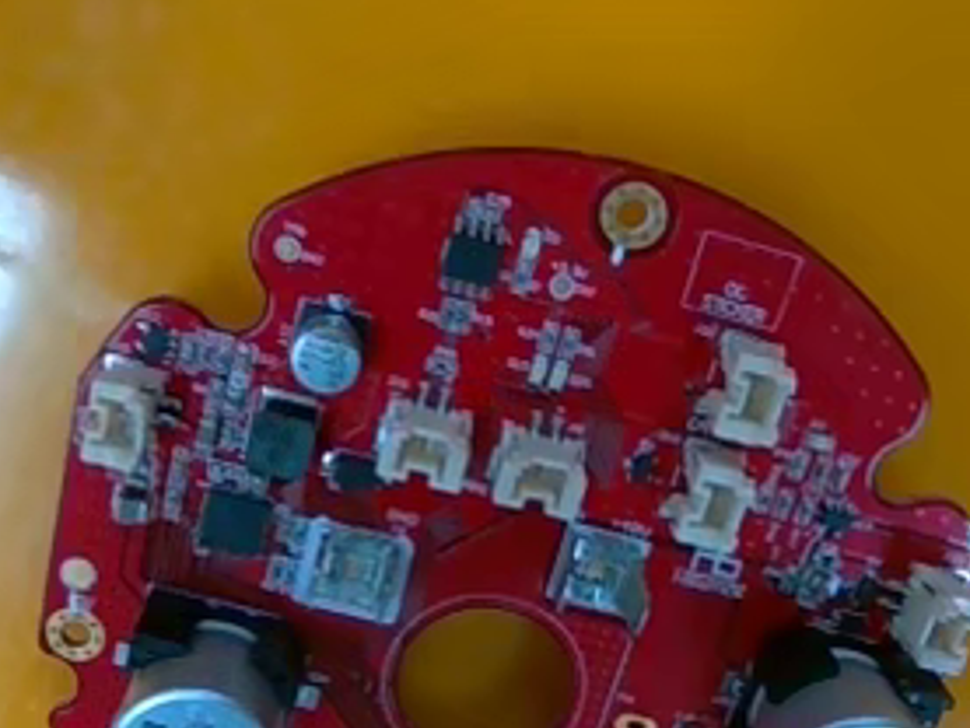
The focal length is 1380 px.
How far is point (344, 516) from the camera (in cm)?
13.6
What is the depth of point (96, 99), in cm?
13.5
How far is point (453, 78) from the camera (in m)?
0.135
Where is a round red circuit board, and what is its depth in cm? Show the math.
Pixel: (509, 586)
Edges: (75, 407), (946, 716)
Span in pixels = sqrt((946 - 75)^2 + (716 - 407)^2) = 924 px
Physical span: about 8.9 cm
Distance = focal length * physical span / span in pixels = 1380 * 8.9 / 924 = 13.3 cm
